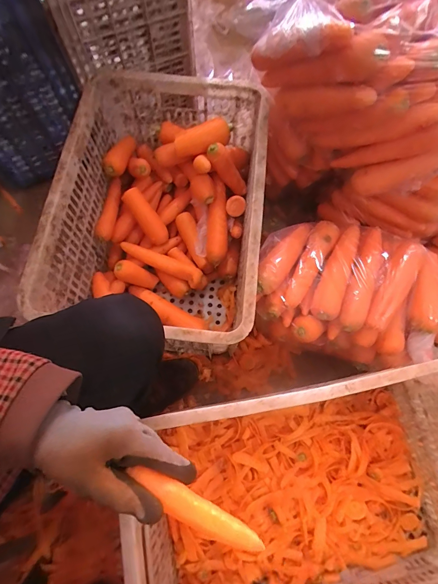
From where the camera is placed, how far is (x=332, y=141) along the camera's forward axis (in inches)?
22.42

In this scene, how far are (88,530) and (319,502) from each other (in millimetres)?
431

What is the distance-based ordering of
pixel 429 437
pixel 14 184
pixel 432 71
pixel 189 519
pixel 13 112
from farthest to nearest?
pixel 14 184
pixel 13 112
pixel 429 437
pixel 432 71
pixel 189 519

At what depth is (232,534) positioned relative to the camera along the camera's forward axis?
286mm

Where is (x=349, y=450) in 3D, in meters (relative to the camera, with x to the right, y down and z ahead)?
(0.261, 0.317, 0.644)

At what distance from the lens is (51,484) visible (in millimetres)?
610

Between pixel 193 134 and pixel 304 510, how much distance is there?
74.8cm

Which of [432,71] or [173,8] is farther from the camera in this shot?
[173,8]

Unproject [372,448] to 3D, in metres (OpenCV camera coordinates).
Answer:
(0.304, 0.310, 0.639)

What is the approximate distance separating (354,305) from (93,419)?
1.442 ft

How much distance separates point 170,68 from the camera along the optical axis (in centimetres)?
71.9

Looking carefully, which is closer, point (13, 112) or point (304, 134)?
point (304, 134)

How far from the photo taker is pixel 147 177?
726mm

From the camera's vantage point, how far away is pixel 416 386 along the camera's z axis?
59.6cm

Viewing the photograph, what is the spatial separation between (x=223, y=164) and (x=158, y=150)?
149mm

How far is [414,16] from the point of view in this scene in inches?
15.94

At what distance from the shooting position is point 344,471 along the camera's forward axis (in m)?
0.622

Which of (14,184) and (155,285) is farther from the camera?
(14,184)

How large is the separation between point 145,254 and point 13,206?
1.425ft

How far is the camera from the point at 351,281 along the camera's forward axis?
578mm

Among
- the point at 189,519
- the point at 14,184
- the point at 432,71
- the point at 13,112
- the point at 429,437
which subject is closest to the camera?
the point at 189,519

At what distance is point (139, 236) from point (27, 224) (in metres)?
0.341

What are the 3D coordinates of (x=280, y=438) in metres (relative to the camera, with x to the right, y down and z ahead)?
(0.119, 0.285, 0.626)
